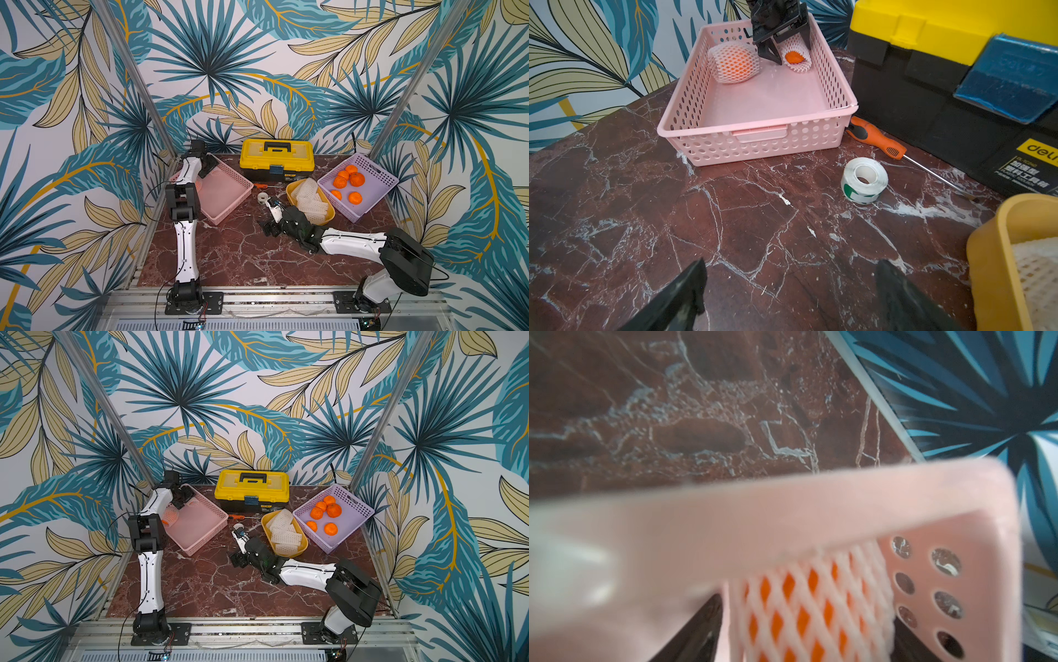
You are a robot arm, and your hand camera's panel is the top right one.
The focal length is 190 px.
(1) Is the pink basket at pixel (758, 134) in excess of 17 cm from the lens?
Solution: Yes.
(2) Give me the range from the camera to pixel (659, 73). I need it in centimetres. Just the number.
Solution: 49.1
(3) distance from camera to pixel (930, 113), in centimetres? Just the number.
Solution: 24.0
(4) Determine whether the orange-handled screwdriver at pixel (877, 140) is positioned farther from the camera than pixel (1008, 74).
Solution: Yes.
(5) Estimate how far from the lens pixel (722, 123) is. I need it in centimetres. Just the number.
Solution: 35.3
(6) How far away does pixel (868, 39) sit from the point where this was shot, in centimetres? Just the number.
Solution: 23.3
